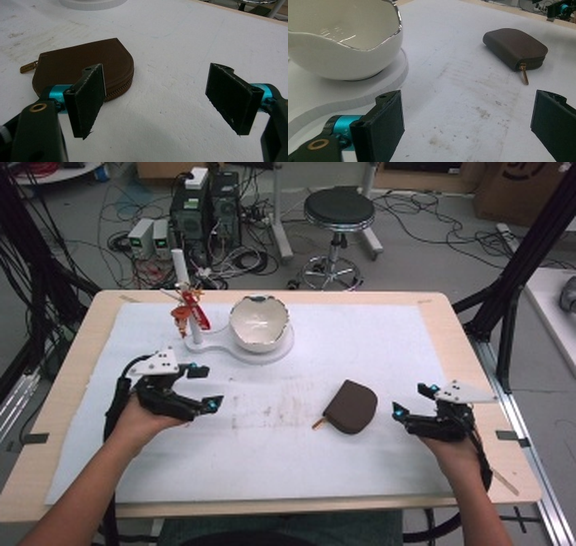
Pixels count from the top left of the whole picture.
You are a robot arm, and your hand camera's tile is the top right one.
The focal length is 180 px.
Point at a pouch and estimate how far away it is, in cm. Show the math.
Location: (515, 47)
Opposite edges: (489, 31), (540, 65)
Size in pixels = sqrt((540 - 489)**2 + (65 - 31)**2) = 61 px
Real size ~ 11.5 cm
Distance from the camera = focal length * real size / size in pixels = 180 * 11.5 / 61 = 33.9 cm
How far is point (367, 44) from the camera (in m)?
0.268
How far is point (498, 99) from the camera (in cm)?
25.4
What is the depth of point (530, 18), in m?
0.506
